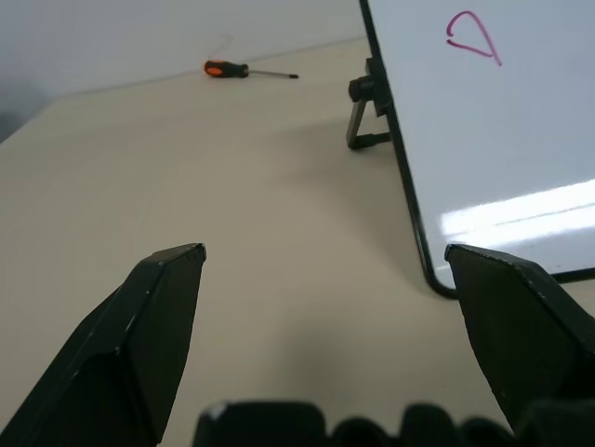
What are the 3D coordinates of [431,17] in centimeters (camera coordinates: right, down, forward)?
(8.1, -12.4, 21.3)

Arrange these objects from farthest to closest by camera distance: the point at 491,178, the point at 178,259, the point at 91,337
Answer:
the point at 491,178
the point at 178,259
the point at 91,337

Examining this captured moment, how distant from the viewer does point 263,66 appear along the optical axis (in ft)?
1.792

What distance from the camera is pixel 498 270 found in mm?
79

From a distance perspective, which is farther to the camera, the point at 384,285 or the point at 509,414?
the point at 384,285

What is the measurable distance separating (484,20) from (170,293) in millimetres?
232

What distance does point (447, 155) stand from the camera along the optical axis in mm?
202

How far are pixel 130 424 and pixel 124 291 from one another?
2.4cm

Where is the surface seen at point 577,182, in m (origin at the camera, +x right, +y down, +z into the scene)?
(0.147, -0.023, 0.186)

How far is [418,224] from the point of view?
19.9 cm

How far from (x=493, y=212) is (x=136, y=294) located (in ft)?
0.606

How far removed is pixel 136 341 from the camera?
6.2 cm

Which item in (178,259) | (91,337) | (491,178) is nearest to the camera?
(91,337)

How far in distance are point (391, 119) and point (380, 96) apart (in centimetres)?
1.6

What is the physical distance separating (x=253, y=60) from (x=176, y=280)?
54.3 centimetres

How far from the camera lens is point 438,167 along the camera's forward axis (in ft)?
0.662

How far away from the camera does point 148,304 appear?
0.217ft

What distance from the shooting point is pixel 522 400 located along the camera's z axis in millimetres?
69

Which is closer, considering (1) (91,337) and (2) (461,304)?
(1) (91,337)

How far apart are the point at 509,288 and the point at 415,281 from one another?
0.456 feet

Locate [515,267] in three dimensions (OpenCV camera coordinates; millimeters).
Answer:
(45, 8, 74)

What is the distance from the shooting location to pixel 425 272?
0.196m

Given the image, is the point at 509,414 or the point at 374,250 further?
the point at 374,250
